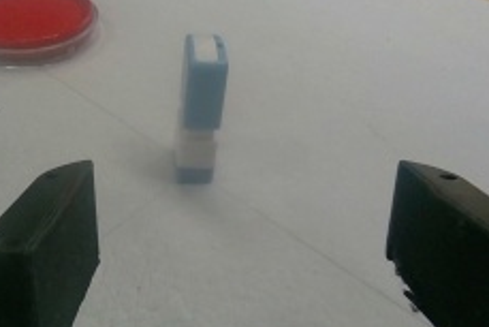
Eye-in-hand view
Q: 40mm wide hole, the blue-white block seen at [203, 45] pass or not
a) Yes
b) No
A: a
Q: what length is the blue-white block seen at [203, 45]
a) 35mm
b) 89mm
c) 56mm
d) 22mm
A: a
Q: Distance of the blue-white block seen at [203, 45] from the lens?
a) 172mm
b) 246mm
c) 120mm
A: a
